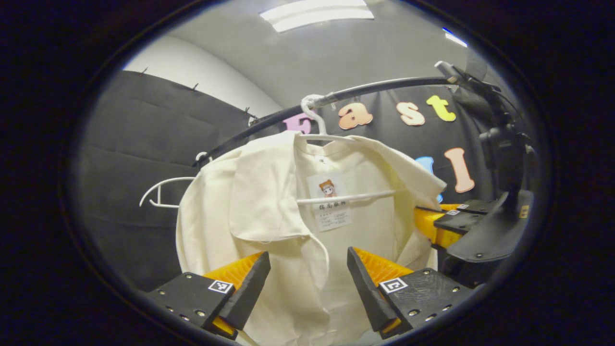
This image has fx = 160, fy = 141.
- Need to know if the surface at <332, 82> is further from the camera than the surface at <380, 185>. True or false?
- True
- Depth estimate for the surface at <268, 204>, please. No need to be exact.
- 15cm
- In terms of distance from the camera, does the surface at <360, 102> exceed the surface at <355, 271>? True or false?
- True
